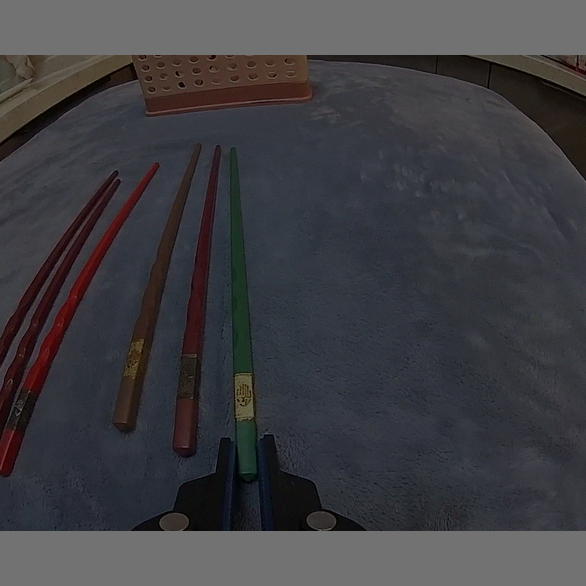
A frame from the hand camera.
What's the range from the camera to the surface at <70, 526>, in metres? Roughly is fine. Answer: Maybe 0.09 meters.
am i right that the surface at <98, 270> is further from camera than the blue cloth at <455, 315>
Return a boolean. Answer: True
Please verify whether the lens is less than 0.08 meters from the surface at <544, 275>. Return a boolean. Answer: False
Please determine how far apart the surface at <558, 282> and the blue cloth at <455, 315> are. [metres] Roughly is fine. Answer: Around 0.08 meters, point to point.
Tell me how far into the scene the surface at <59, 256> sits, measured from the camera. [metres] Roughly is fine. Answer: Close to 0.20 meters.
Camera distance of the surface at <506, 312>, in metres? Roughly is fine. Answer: Depth: 0.16 meters.
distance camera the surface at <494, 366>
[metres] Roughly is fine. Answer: Roughly 0.14 meters.
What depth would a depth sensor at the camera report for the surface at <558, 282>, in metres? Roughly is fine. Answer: Around 0.17 meters.
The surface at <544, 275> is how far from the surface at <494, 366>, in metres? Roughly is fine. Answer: About 0.08 meters apart.
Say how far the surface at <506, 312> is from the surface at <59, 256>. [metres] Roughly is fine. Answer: ~0.25 meters
